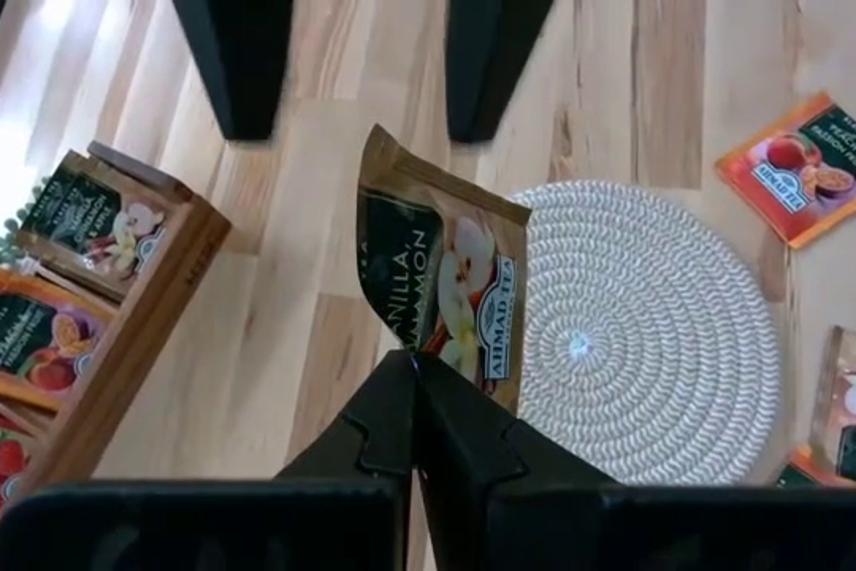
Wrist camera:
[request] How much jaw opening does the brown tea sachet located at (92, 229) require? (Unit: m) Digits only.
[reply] 0.071
